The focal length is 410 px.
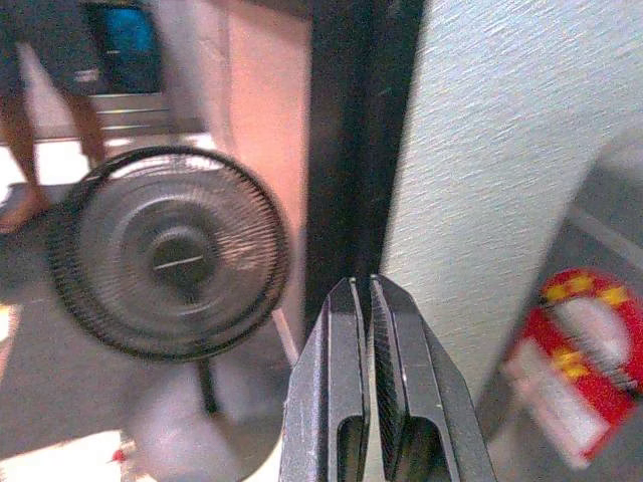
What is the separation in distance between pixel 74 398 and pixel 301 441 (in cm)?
97.9

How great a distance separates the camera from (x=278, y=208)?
599mm

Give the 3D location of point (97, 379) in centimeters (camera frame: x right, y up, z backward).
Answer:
(-48.3, -30.7, -87.2)

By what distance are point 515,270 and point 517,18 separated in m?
0.233

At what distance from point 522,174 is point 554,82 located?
2.93 inches

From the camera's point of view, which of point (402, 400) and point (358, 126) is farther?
point (358, 126)

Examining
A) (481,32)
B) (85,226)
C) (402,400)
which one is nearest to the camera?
(402,400)

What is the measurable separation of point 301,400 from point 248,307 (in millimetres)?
566

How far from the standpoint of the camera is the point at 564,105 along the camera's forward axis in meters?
0.318

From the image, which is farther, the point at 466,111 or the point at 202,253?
the point at 202,253

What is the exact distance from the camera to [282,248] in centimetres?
61.8

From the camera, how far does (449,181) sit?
323mm

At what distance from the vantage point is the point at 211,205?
570mm

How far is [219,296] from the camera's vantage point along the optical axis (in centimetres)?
59.1

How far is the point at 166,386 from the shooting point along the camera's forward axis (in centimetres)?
86.2

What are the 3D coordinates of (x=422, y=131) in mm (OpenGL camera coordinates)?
(71, 75, -290)

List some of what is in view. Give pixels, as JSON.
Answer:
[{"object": "red sticker", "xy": [582, 362]}]

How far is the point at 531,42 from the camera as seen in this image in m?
0.279
